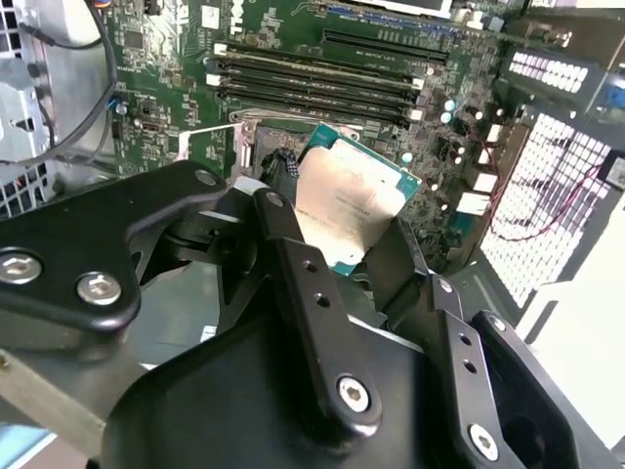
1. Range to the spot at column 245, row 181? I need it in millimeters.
129
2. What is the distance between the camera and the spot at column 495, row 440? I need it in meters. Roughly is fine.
0.07
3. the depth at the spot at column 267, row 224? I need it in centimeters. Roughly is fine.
10
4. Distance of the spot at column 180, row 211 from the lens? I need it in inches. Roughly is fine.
4
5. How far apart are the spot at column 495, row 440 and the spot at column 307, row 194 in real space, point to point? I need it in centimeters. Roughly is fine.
10
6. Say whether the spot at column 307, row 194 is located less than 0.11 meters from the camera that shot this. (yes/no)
No.
